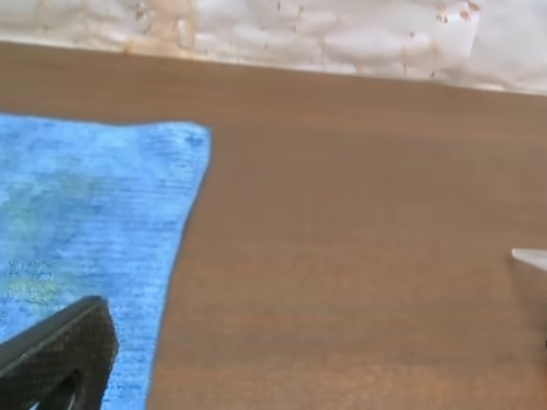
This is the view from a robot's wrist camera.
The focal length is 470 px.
[request] Would the gripper still be short of the blue cloth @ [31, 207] after advancing 270mm in the direction it points?
[reply] no
[request] Horizontal alignment with the blue cloth requires moving which way, left or right?
[reply] left
